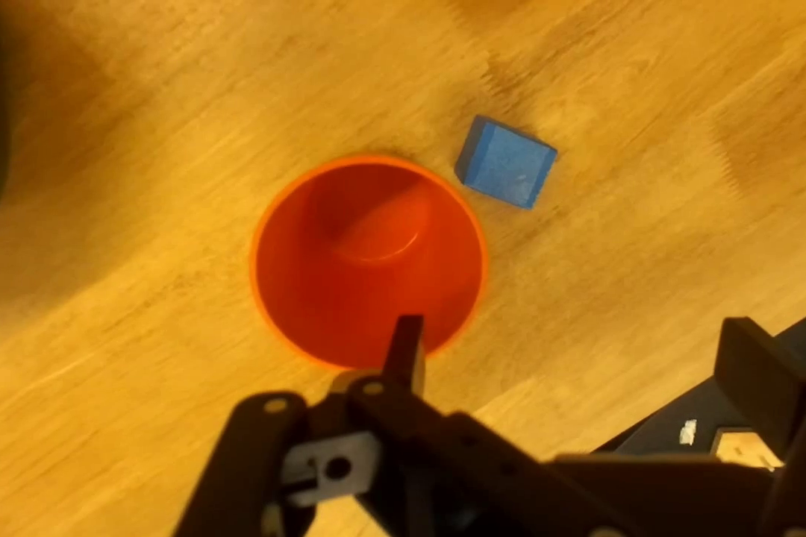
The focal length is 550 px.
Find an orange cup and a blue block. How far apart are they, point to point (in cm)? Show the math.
Orange cup: pixel (371, 260), depth: about 26.2 cm
Blue block: pixel (509, 162), depth: about 23.0 cm
Gap in the image plane: about 7.5 cm
Depth gap = 26.2 - 23.0 = 3.2 cm
Distance = sqrt(gap in the image plane^2 + depth gap^2) = sqrt(7.5^2 + 3.2^2) = 8.2 cm
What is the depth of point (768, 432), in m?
0.134
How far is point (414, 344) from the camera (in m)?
0.138
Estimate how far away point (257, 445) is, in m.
0.096
